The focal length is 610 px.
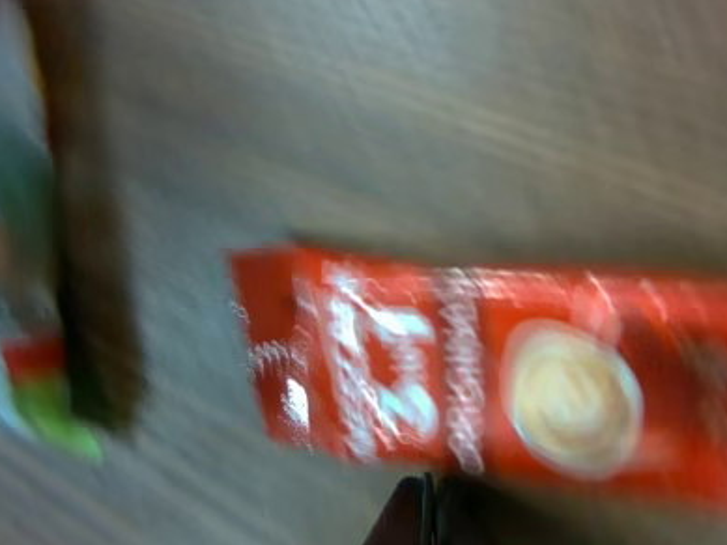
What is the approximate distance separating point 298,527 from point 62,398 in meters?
0.05

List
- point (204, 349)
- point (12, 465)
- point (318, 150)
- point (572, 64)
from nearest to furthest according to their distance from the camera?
point (572, 64), point (318, 150), point (204, 349), point (12, 465)

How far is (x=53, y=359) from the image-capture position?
0.12 metres

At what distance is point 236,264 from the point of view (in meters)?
0.10

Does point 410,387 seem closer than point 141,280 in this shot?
Yes

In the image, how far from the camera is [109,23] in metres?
0.11

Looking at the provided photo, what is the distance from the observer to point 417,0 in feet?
0.27

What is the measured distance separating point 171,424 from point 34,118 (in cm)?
6.3

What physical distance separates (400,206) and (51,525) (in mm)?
124

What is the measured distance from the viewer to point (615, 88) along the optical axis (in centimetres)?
7.1

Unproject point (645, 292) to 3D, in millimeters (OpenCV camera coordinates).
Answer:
(32, 2, 65)

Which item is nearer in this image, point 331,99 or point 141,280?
point 331,99

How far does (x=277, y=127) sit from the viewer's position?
0.319ft

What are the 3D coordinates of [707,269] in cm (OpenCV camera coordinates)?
(4.2, 0.0, 7.0)

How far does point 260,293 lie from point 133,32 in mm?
51

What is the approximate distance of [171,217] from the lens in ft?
0.37

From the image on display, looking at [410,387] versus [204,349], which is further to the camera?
[204,349]

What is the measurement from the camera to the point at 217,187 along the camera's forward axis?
106 mm

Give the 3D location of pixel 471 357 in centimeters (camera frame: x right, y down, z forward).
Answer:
(1.4, 1.1, 7.6)

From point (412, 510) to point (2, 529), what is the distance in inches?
5.29

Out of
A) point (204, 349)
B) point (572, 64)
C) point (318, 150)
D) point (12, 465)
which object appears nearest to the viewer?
point (572, 64)

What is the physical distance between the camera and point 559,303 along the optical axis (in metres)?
0.07
